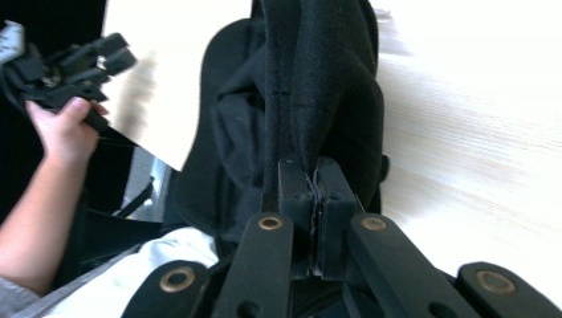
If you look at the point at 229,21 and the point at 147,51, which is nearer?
the point at 229,21

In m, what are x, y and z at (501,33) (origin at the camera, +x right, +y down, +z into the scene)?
(0.145, -0.082, 0.188)

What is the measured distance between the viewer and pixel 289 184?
89mm

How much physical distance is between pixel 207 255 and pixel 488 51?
36.6 centimetres

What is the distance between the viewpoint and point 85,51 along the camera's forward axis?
41.6 cm

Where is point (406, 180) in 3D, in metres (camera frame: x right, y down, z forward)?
(0.098, 0.017, 0.224)

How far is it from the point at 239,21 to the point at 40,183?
385 millimetres

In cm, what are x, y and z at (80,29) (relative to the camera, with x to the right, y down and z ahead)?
(-73.5, -47.4, 104.9)

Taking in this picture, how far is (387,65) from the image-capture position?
0.231m

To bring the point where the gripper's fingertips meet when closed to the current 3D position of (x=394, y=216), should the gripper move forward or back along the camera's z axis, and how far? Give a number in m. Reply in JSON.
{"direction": "forward", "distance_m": 0.117}

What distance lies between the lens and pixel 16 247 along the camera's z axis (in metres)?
0.432

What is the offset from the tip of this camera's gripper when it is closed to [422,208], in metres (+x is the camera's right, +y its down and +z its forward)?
(0.098, 0.031, 0.105)

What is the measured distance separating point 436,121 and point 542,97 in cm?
5.9

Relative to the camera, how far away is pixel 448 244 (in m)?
0.207

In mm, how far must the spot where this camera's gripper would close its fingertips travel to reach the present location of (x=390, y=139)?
144

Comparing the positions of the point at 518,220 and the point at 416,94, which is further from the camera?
the point at 416,94

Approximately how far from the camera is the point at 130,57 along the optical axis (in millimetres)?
411

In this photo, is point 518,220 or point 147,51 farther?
point 147,51

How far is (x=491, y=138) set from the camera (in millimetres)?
192

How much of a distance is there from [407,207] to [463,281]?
0.179 meters

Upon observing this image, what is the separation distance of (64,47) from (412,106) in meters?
1.255

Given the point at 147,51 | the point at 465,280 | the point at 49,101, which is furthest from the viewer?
the point at 147,51

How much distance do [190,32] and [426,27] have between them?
0.294m

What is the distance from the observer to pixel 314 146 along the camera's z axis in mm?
104

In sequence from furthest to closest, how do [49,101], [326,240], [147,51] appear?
[147,51] > [49,101] > [326,240]

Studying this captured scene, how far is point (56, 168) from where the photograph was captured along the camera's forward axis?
0.429m

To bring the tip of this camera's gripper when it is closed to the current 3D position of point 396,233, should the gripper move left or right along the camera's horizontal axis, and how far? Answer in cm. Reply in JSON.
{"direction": "right", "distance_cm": 1.9}
